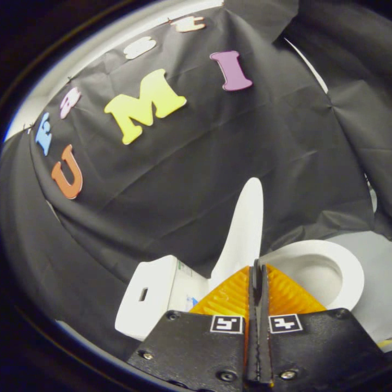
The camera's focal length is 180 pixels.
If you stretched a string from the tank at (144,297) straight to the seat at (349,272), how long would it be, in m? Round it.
0.59 m
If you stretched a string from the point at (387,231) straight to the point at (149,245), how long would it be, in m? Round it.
1.54 m
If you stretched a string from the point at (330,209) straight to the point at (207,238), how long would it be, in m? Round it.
0.82 m
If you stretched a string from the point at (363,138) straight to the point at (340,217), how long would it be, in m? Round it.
0.62 m
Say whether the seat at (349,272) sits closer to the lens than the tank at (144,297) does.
Yes
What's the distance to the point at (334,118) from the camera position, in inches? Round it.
24 in
